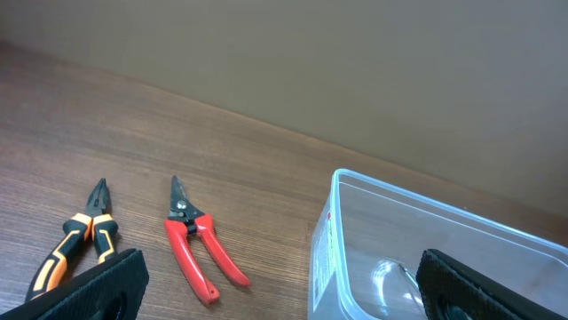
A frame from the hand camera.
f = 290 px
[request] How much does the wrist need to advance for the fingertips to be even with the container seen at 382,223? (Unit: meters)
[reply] 0.210 m
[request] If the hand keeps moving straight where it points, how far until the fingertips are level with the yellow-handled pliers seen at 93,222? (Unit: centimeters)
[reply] 13.8 cm
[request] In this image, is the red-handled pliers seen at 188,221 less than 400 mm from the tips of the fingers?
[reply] yep
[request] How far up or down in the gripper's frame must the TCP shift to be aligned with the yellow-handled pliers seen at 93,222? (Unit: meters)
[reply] down 0.093 m
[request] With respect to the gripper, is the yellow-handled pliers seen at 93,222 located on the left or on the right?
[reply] left
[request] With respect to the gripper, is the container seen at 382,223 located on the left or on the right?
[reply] right
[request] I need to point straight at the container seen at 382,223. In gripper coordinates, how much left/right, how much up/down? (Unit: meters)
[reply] right 0.118 m, down 0.150 m
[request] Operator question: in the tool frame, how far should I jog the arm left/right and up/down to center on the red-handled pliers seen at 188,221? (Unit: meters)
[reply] left 0.103 m, down 0.122 m
